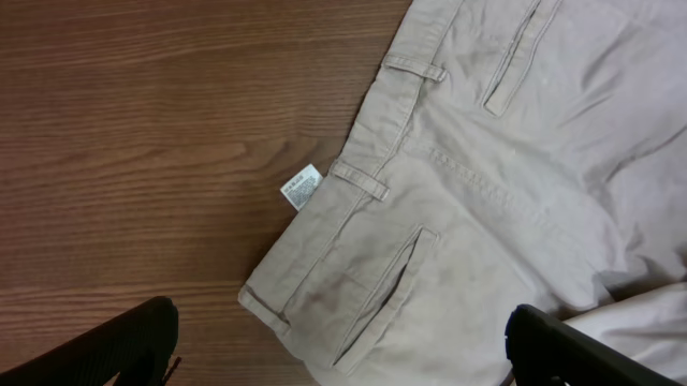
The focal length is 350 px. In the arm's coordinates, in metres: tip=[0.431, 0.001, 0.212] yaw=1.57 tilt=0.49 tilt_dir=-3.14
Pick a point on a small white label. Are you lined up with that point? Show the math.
Small white label: at (298, 188)
Where the gripper would land: (344, 238)
Error right in the picture: about -0.041 m
Error up in the picture: about 0.045 m
Picture right, in the arm's axes = (cos(yaw), sin(yaw)) = (cos(1.57), sin(1.57)) = (0.001, 1.000)
Picture up, in the arm's axes = (-sin(yaw), cos(yaw)) = (-1.000, 0.001)
Move = error right * picture right + error up * picture up = -0.041 * (0.001, 1.000) + 0.045 * (-1.000, 0.001) = (-0.045, -0.041) m
Target = tip + move = (0.431, 0.001) + (-0.045, -0.041) = (0.386, -0.040) m
Distance to move = sqrt((-0.045)^2 + (-0.041)^2) = 0.061 m
Lined up (within 0.02 m)? 0.061 >= 0.02, so no
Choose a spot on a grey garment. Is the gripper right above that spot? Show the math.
Grey garment: at (497, 203)
Where the gripper would land: (344, 238)
Error right in the picture: about 0.138 m
Error up in the picture: about 0.033 m
Picture right, in the arm's axes = (cos(yaw), sin(yaw)) = (cos(1.57), sin(1.57)) = (0.001, 1.000)
Picture up, in the arm's axes = (-sin(yaw), cos(yaw)) = (-1.000, 0.001)
Move = error right * picture right + error up * picture up = 0.138 * (0.001, 1.000) + 0.033 * (-1.000, 0.001) = (-0.033, 0.138) m
Target = tip + move = (0.431, 0.001) + (-0.033, 0.138) = (0.398, 0.139) m
Distance to move = sqrt((-0.033)^2 + 0.138^2) = 0.142 m
Lined up (within 0.02 m)? 0.142 >= 0.02, so no
